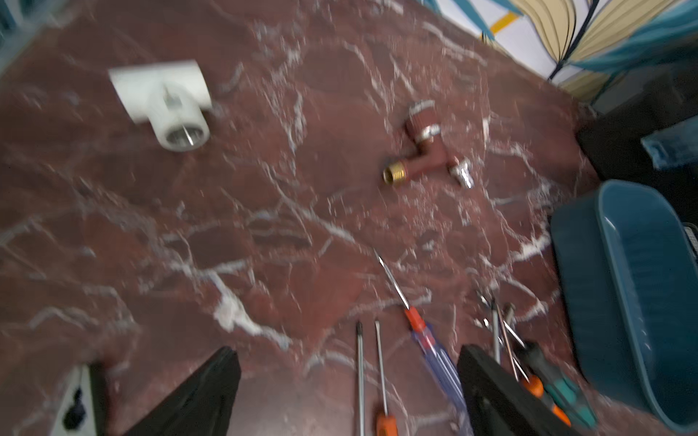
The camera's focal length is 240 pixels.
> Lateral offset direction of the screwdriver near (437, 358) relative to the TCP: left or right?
Right, no doubt.
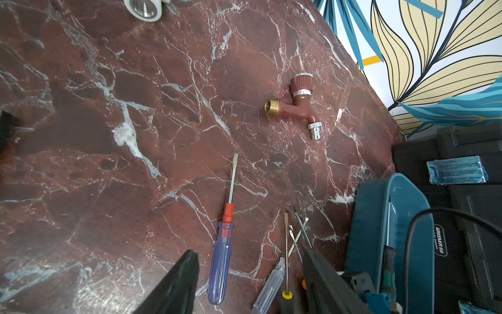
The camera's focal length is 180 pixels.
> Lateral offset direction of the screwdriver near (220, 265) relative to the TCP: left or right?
Left, no doubt.
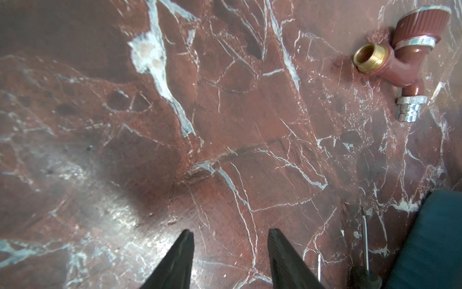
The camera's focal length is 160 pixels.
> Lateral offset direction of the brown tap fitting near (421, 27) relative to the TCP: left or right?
Right, no doubt.
